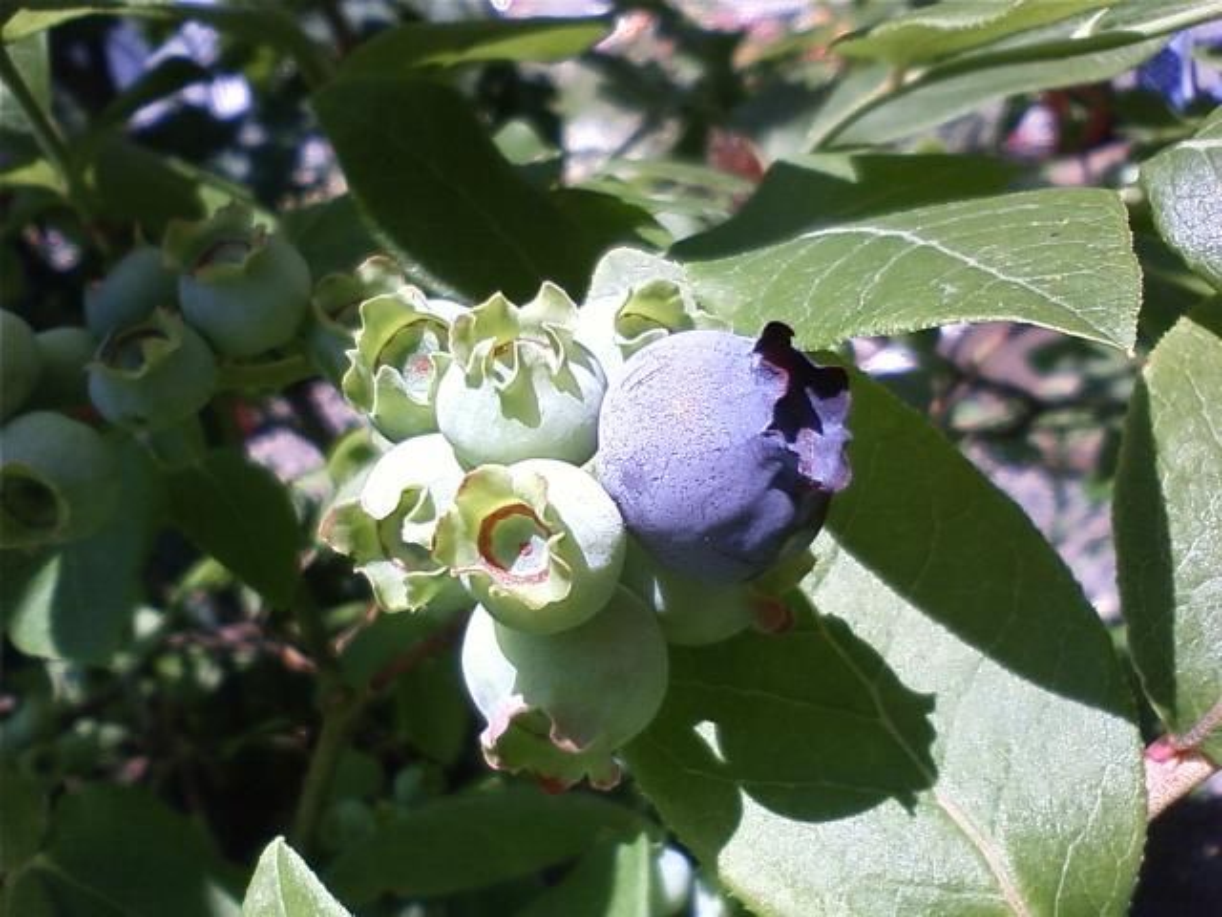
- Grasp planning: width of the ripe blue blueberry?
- The width across the ripe blue blueberry works out to 1.4 cm.
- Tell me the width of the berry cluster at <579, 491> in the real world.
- The breadth of the berry cluster at <579, 491> is about 3.1 cm.
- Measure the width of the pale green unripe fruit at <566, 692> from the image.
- For the pale green unripe fruit at <566, 692>, the width is 1.1 cm.
